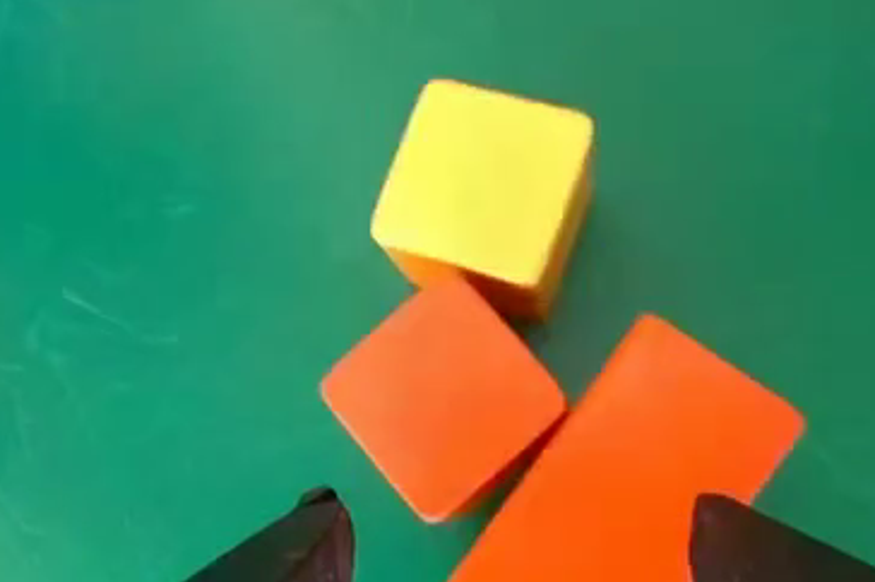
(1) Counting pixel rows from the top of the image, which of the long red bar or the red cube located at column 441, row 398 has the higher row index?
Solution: the long red bar
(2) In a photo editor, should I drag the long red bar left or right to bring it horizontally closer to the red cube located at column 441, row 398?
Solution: left
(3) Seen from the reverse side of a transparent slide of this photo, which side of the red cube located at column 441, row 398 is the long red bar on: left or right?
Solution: left
